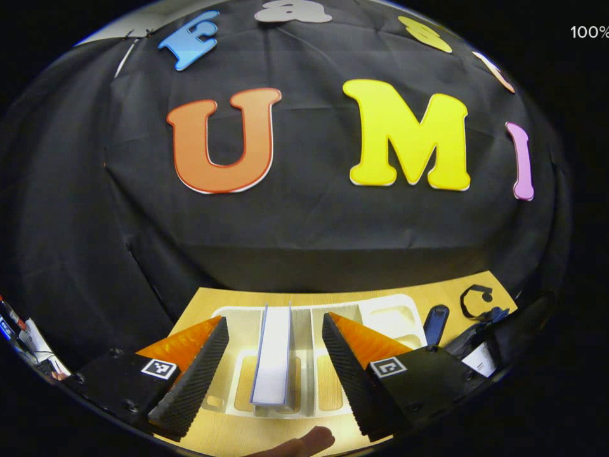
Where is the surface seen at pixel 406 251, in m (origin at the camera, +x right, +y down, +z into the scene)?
(0.281, 0.067, 0.494)

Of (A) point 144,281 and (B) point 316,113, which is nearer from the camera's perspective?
(B) point 316,113

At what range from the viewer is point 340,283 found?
0.543 metres

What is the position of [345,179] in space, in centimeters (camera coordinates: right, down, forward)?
(9.3, -12.3, 42.7)

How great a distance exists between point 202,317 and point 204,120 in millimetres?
575

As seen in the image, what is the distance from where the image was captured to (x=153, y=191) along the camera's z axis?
0.416m

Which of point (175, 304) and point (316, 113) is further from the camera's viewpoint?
point (175, 304)

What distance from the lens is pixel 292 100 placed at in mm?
348

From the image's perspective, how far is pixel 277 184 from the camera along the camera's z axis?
1.384ft

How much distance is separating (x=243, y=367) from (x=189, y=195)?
476 millimetres

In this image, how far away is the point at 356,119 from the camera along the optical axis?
375 mm

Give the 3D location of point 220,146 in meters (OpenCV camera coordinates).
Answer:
(-0.181, -0.210, 0.383)

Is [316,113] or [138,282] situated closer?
[316,113]

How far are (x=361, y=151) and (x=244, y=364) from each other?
1.946 feet

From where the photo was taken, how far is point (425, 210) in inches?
17.88

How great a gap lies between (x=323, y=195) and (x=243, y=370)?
475 mm

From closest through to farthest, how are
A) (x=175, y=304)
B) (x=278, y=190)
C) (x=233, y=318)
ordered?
1. (x=233, y=318)
2. (x=278, y=190)
3. (x=175, y=304)

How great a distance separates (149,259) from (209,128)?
1.669 feet

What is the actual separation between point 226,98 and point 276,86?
11.6 cm

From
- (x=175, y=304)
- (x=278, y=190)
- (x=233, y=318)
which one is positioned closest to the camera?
(x=233, y=318)

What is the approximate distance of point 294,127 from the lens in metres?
0.374

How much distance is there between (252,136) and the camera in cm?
37.7

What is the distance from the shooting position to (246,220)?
45.5 cm
